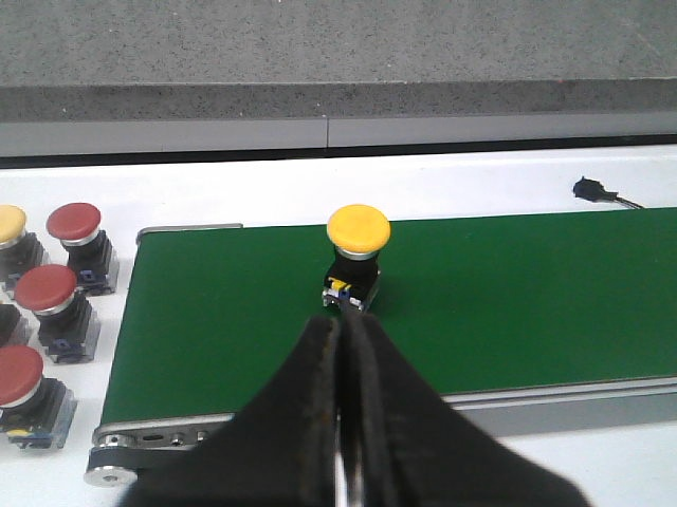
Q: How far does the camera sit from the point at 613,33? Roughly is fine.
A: It's roughly 0.61 m from the lens.
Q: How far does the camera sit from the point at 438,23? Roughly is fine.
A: It's roughly 0.61 m from the lens.
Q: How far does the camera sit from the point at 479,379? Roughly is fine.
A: It's roughly 0.33 m from the lens.
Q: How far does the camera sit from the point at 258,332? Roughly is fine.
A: It's roughly 0.34 m from the lens.
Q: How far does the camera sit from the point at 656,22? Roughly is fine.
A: It's roughly 0.63 m from the lens.
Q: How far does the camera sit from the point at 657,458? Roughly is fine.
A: It's roughly 0.37 m from the lens.
